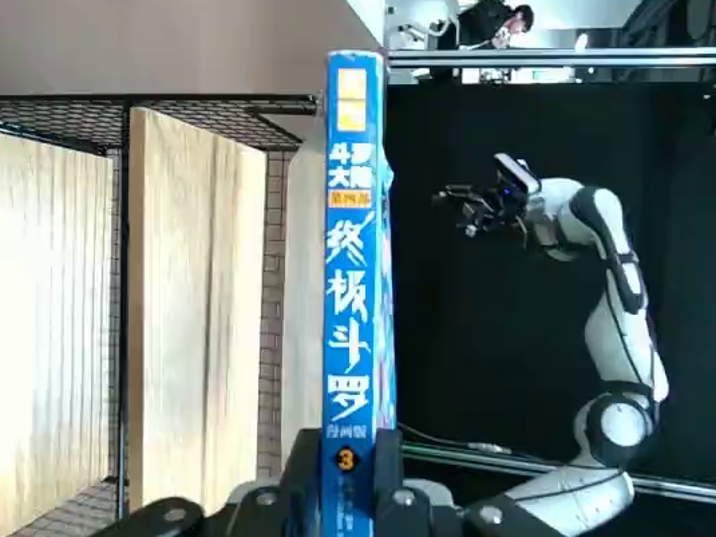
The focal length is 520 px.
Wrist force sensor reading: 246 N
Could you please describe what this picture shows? A blue book stands upright between black gripper fingers, with pale wooden panels in a black wire rack on the left, a white robot arm against a dark backdrop on the right, and a person in the background at the top.
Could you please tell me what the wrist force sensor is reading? The wrist force sensor is reading 246 N.
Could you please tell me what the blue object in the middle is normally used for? It is normally used for reading.
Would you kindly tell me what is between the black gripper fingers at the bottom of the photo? A blue book with white Chinese characters on its spine is between the gripper fingers.
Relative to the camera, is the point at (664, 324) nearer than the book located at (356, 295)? No
